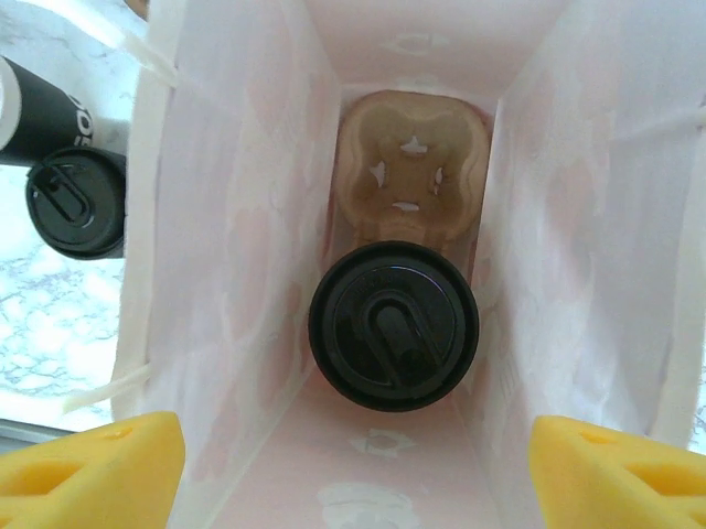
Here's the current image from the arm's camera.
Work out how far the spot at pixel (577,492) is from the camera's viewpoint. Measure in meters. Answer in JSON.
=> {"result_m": 0.074}
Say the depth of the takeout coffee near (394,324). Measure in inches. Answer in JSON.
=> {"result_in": 8.5}
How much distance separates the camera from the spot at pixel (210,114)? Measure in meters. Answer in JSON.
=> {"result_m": 0.128}
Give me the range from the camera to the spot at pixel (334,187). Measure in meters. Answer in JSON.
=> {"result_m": 0.318}
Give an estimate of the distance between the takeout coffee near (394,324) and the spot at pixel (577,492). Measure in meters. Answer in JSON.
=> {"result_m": 0.143}
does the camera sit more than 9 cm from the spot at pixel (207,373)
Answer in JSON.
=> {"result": true}
